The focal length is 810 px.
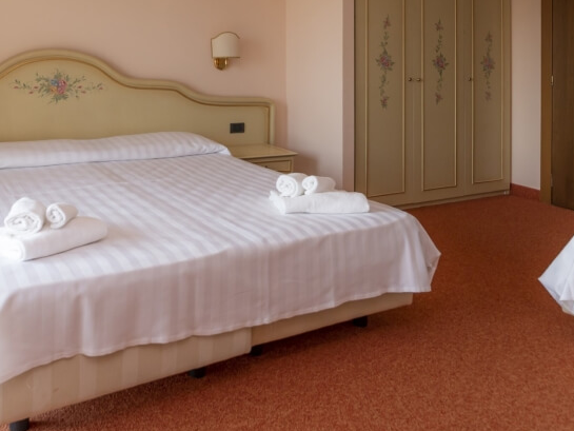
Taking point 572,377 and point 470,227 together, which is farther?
point 470,227

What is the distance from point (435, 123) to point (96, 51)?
238cm

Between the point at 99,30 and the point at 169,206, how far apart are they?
1991 mm

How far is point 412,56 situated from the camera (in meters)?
5.50

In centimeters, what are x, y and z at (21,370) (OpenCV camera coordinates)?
(-72, 42, 212)

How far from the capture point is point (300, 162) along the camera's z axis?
5.59 m

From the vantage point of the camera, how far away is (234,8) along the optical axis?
17.3ft

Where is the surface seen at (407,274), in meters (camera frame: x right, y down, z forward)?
(0.43, 0.22, 3.06)

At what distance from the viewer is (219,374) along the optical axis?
8.95ft

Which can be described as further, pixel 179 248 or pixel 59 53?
pixel 59 53

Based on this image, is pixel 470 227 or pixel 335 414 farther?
pixel 470 227

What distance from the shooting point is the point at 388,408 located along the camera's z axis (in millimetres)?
2539

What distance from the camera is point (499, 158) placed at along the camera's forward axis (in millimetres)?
6084

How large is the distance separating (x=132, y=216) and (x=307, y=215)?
65 cm

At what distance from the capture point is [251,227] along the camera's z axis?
111 inches

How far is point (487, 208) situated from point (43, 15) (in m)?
3.18

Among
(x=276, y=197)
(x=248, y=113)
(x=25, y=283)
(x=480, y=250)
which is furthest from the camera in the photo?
(x=248, y=113)

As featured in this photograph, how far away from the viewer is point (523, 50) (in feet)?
19.2

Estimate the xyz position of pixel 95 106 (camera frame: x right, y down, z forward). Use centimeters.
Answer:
(-115, -65, 471)

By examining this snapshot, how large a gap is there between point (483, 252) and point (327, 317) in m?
1.82

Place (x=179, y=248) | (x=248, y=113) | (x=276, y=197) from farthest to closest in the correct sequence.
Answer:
(x=248, y=113) > (x=276, y=197) > (x=179, y=248)

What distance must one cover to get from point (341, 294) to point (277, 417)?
0.60 metres

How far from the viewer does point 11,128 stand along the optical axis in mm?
4454
